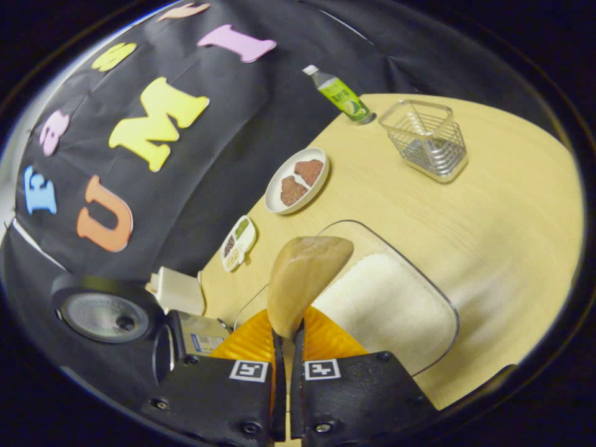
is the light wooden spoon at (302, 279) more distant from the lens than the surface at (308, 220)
No.

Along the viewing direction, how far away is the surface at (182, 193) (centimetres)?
~64 cm.

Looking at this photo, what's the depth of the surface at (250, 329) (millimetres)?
~100 mm.

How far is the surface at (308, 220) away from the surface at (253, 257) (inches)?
~7 in.

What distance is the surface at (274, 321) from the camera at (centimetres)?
~10 cm.

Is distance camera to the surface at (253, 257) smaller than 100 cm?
Yes.

